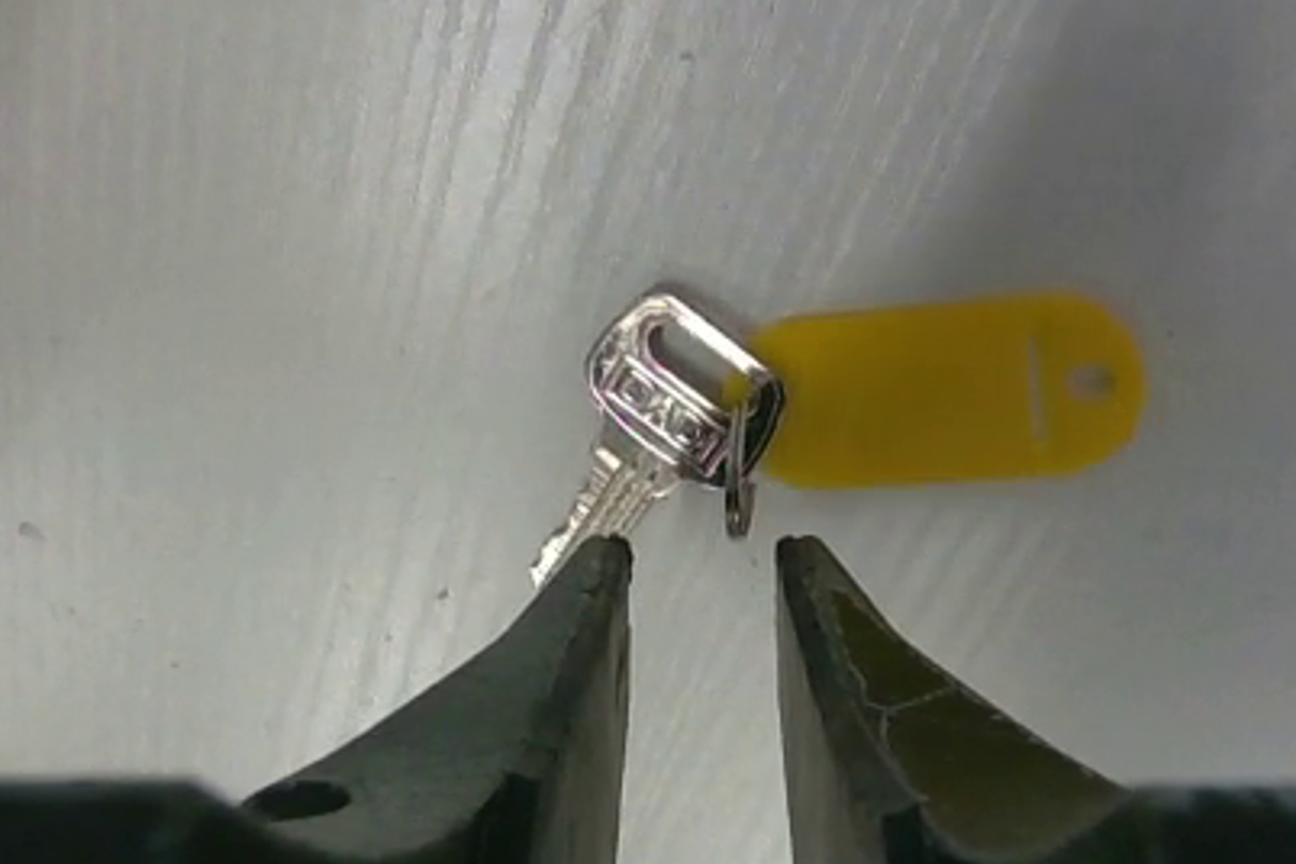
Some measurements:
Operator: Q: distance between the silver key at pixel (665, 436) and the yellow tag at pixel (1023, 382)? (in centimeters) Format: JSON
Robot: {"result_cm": 4.5}
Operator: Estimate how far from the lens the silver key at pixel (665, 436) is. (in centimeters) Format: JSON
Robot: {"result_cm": 15.9}
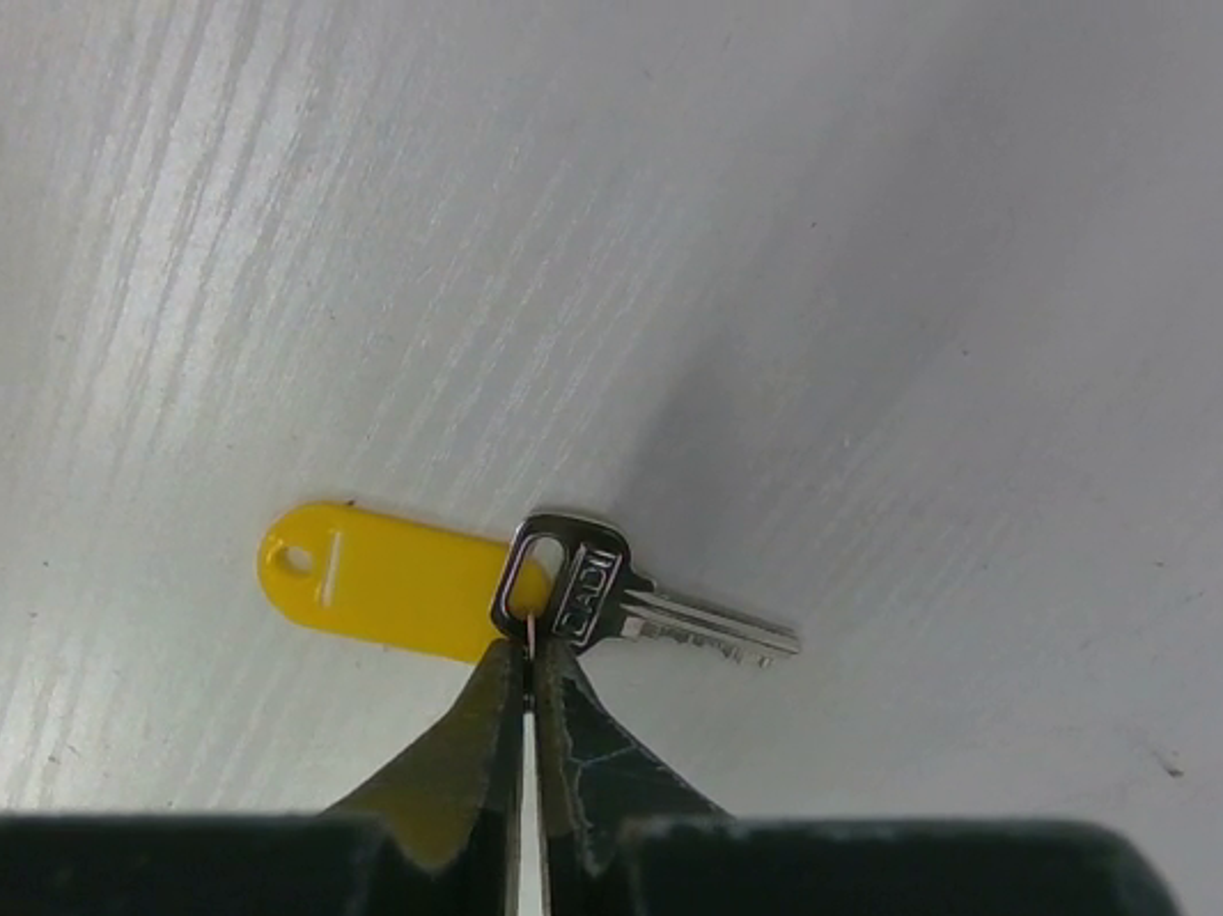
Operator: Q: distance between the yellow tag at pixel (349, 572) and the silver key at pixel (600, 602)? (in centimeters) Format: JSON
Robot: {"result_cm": 4.2}
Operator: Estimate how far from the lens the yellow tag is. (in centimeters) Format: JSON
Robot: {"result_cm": 15.0}
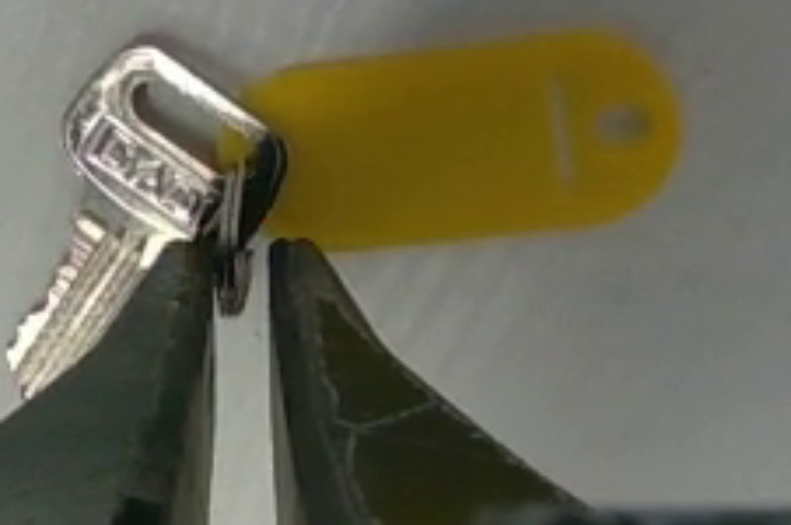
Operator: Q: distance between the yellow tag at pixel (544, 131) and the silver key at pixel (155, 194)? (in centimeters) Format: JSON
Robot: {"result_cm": 4.3}
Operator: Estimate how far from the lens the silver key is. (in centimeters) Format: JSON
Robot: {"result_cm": 15.3}
